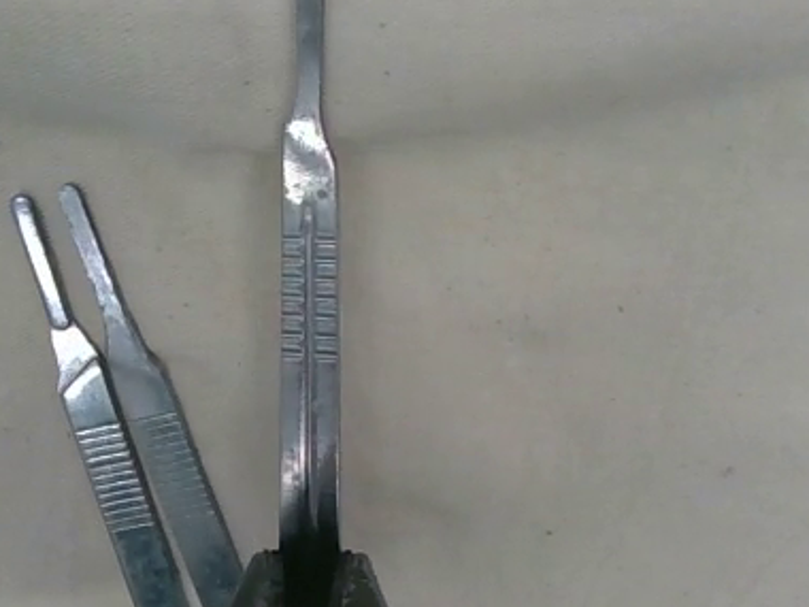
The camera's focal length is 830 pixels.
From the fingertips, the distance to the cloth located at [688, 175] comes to 94 mm.
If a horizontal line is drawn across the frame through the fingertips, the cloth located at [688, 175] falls above it.
